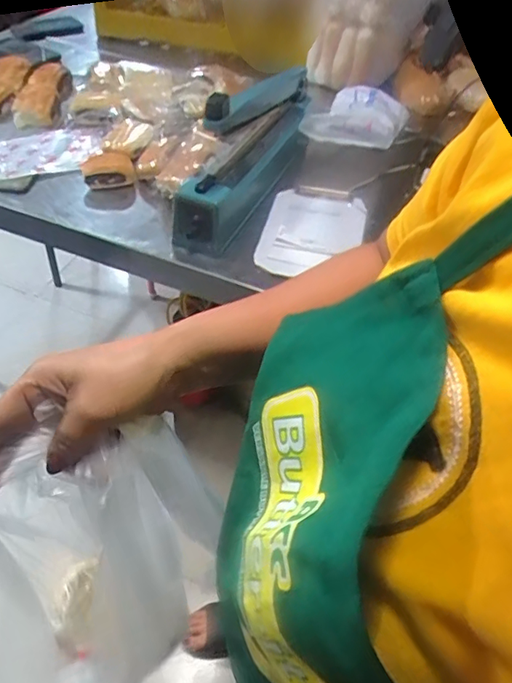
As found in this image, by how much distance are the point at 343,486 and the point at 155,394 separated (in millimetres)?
147

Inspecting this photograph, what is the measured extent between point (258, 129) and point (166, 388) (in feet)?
1.995

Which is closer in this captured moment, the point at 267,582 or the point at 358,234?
the point at 267,582

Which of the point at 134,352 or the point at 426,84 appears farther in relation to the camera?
the point at 426,84

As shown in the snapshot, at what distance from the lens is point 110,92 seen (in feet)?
3.130

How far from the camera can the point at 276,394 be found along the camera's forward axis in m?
0.296

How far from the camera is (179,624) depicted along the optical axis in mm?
497

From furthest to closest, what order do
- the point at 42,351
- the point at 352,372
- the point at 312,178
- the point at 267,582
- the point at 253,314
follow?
the point at 42,351 > the point at 312,178 > the point at 253,314 > the point at 352,372 > the point at 267,582

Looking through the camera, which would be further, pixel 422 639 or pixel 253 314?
pixel 253 314

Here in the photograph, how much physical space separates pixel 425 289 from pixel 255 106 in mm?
612

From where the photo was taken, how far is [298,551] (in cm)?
20.7

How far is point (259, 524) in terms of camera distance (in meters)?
0.278

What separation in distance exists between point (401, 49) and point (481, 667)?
1.207 meters

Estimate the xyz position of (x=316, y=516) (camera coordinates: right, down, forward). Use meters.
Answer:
(0.026, 0.075, 0.221)

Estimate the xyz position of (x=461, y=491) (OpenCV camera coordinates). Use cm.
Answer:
(8.0, 5.9, 20.2)

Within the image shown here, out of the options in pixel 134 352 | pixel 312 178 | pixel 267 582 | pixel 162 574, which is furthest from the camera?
pixel 312 178

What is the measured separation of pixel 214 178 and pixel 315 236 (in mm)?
172

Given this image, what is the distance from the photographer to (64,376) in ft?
1.022

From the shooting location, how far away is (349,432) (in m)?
0.241

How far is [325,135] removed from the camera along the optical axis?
933 mm

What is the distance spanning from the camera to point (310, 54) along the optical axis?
108.7 cm

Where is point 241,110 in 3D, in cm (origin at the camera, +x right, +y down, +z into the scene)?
(-1.9, -31.6, 70.8)

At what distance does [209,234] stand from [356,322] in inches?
18.93
